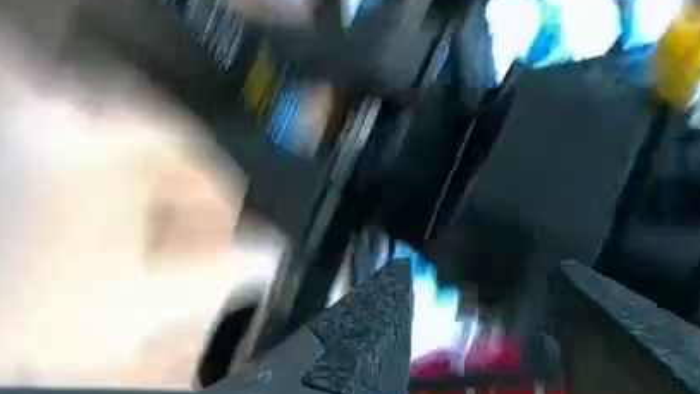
1. Tell me how far into the scene the spot at column 160, row 138 sits, measured from the camera.
16.9 inches
2. Find which of the spot at column 30, row 148 and the spot at column 153, row 69 lies farther from the camera.
The spot at column 30, row 148
3. whats closer to the camera the spot at column 394, row 277 or the spot at column 221, row 365
The spot at column 394, row 277
4. Could you check if the spot at column 124, row 334 is closer to the camera than 9 inches?
No
5. Give the depth of the spot at column 224, row 193 relative to the camera.
19.9 inches
